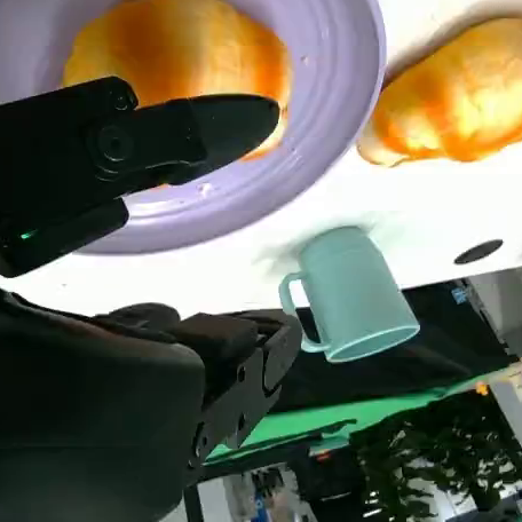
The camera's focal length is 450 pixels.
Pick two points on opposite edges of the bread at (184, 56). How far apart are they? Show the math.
Physical span ≈ 7.7 cm
Opposite edges: (94, 20), (289, 98)
Span in the image = √((289 − 94)² + (98 − 20)²) = 210 px
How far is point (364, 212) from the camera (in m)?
0.36
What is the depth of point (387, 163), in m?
0.27
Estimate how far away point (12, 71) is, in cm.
17.2
